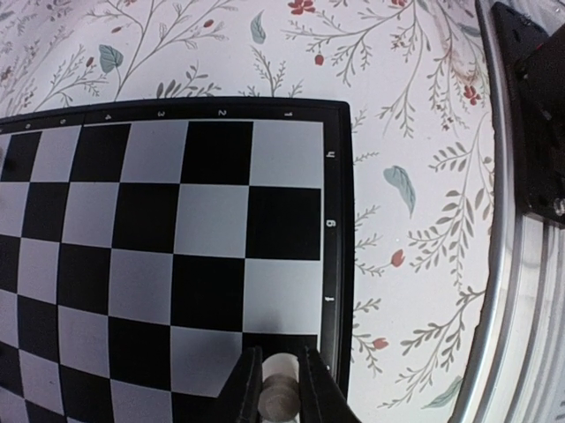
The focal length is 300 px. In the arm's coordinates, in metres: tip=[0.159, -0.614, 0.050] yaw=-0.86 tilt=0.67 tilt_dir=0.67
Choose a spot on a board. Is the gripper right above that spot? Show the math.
Board: pixel (177, 233)
Spot straight below the gripper: (281, 359)
Gap right in the image ≈ -0.045 m
Gap up in the image ≈ 0.046 m
Image right, in the arm's axes = (cos(yaw), sin(yaw)) = (cos(-0.86), sin(-0.86)) = (0.652, -0.758)
Image up, in the arm's axes = (-sin(yaw), cos(yaw)) = (0.758, 0.652)
Move = gap right · image right + gap up · image up = -0.045 · (0.652, -0.758) + 0.046 · (0.758, 0.652) = (0.006, 0.064) m
Target = tip + move = (0.159, -0.614) + (0.006, 0.064) = (0.165, -0.550) m
Length of the move = √(0.006² + 0.064²) = 0.064 m
Lined up (within 0.02 m)? 0.064 ≥ 0.02, so no
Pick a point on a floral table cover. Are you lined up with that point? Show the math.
Floral table cover: pixel (403, 59)
Spot straight below the gripper: (281, 359)
Gap right in the image ≈ 0.080 m
Gap up in the image ≈ 0.158 m
Image right, in the arm's axes = (cos(yaw), sin(yaw)) = (cos(-0.86), sin(-0.86)) = (0.652, -0.758)
Image up, in the arm's axes = (-sin(yaw), cos(yaw)) = (0.758, 0.652)
Move = gap right · image right + gap up · image up = 0.080 · (0.652, -0.758) + 0.158 · (0.758, 0.652) = (0.172, 0.042) m
Target = tip + move = (0.159, -0.614) + (0.172, 0.042) = (0.331, -0.572) m
Length of the move = √(0.172² + 0.042²) = 0.177 m
Lined up (within 0.02 m)? 0.177 ≥ 0.02, so no
